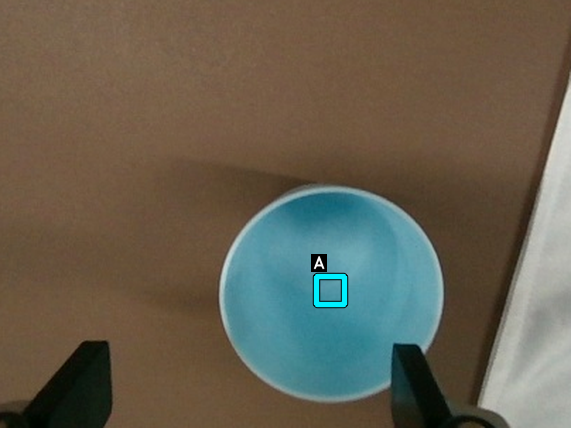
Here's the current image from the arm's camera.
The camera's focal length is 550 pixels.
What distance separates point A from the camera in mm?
Relative to the camera, point A sits at a depth of 268 mm.
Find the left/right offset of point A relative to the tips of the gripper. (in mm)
Lining my fingers up with point A takes a sideways move of 32 mm right.
